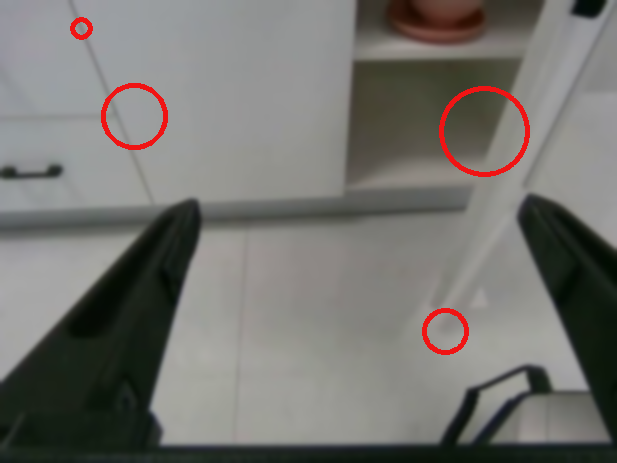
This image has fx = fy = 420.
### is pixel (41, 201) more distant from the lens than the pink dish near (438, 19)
Yes.

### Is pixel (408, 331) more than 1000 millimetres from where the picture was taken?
No.

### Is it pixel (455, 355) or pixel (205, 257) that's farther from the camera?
Pixel (205, 257).

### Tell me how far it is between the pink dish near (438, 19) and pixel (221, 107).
394 millimetres.

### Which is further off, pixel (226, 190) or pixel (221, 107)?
Pixel (226, 190).

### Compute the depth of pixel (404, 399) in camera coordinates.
705 millimetres.

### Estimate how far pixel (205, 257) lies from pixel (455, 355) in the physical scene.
535 millimetres.

